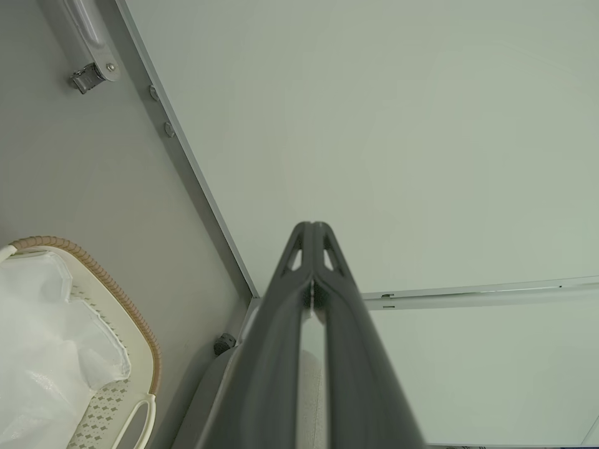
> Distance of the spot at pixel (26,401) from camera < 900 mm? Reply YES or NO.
YES
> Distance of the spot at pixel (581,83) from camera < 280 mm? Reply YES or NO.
NO
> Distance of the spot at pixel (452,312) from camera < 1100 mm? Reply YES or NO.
YES
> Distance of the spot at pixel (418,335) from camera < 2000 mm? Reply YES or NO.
YES
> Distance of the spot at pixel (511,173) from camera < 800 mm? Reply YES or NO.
YES
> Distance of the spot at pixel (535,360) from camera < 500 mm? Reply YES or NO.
NO
